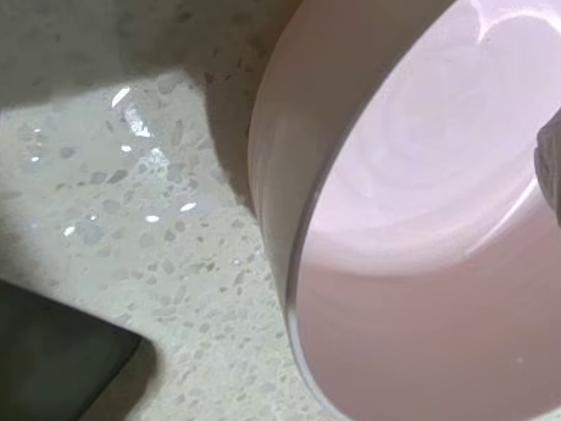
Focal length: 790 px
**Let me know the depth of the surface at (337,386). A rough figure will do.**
Around 6 inches.

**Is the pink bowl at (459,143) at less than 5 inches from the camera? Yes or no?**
No.

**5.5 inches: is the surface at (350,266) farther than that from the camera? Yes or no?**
Yes.

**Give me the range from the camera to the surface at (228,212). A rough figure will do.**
Around 7 inches.

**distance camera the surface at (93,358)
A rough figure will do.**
Around 8 inches.

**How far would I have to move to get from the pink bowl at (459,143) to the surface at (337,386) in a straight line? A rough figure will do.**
Around 3 inches.

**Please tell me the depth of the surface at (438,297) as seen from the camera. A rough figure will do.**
Around 8 inches.

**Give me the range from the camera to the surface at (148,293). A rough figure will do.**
Around 7 inches.

